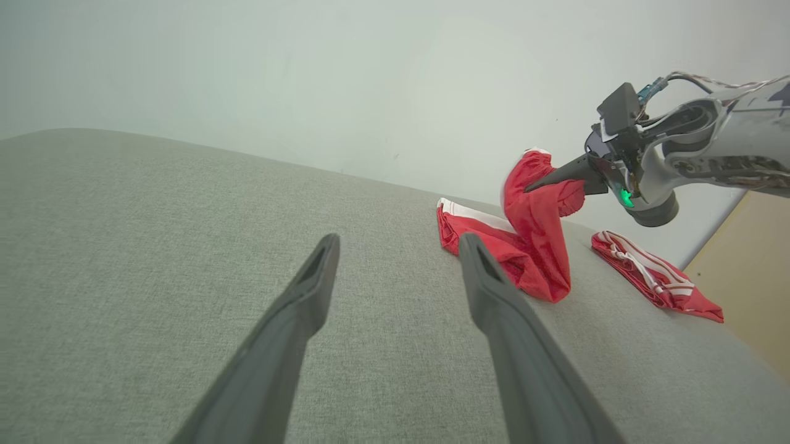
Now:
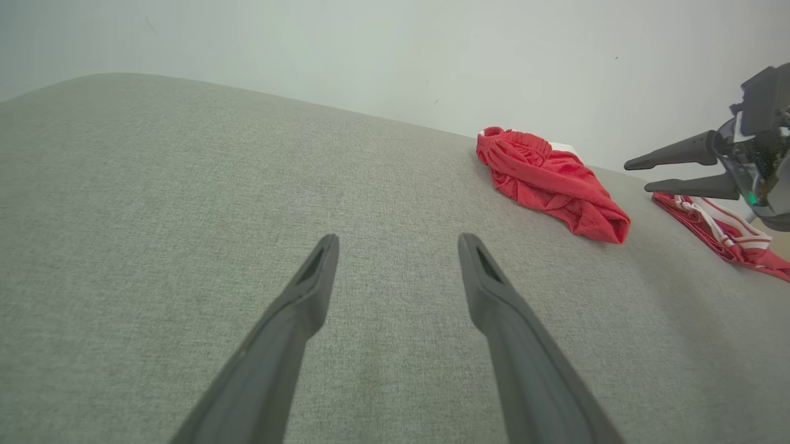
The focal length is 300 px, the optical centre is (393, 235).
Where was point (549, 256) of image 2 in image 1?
hidden
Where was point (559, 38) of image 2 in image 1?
[504, 103]
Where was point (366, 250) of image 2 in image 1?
hidden
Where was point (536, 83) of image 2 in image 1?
[487, 141]
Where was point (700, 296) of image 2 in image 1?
[631, 344]
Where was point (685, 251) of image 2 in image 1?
[619, 300]
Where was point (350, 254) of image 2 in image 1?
hidden
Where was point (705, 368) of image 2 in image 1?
[634, 418]
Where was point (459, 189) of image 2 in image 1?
[407, 250]
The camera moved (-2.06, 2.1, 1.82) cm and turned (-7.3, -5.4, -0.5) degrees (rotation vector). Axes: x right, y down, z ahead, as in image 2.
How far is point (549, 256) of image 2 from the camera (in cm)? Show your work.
Same point in image 1: hidden, so can't triangulate
Depth by eye ≈ 25.7 cm
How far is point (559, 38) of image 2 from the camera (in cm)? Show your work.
Same point in image 1: (504, 103)
Lens distortion: too large to triangulate
Depth by eye ≈ 61.0 cm
